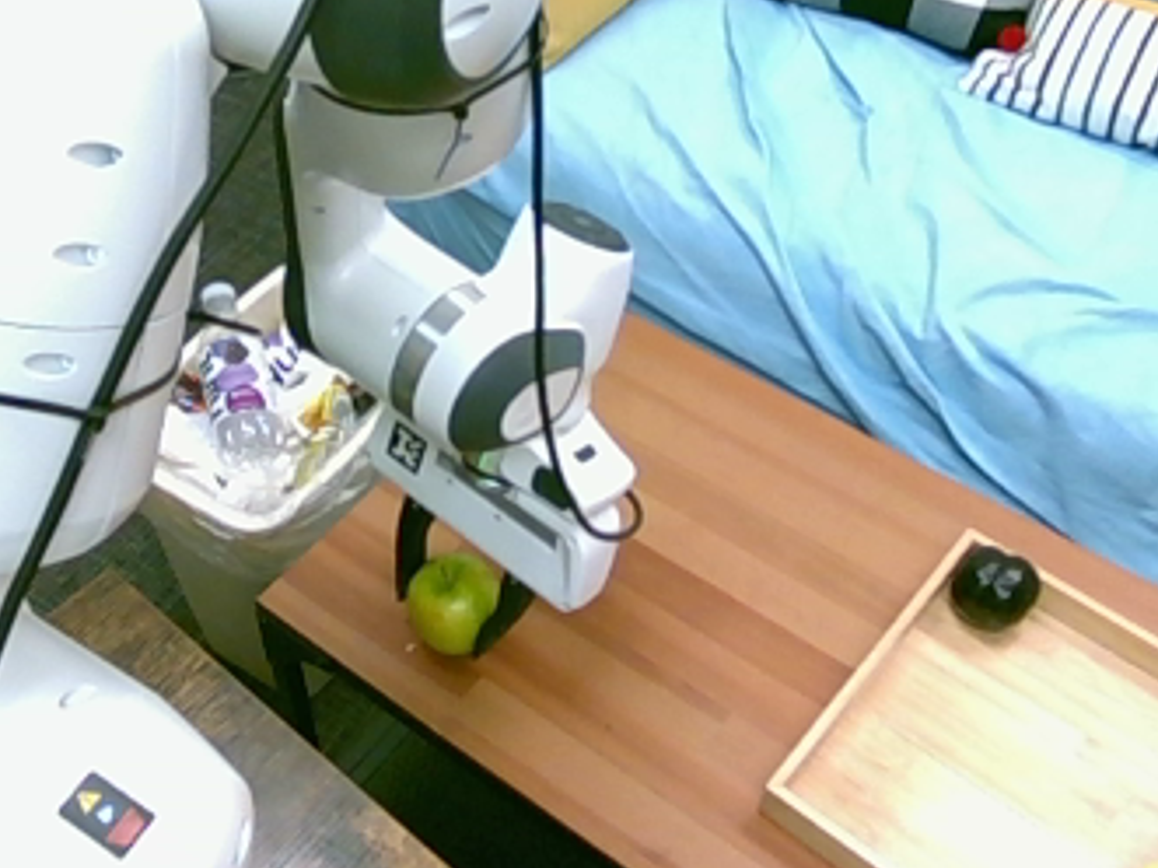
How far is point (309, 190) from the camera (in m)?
0.765
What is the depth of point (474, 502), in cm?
97.5
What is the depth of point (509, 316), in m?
0.807
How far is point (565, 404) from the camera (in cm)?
85.4
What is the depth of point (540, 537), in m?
0.944
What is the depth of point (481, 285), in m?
0.827
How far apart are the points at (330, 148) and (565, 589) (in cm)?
38.4
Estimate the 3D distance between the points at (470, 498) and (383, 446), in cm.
8.5
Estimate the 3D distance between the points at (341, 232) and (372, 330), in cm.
6.5
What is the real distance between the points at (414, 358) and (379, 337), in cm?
2.7
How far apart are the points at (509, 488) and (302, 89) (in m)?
0.348
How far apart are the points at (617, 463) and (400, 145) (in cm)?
37.3
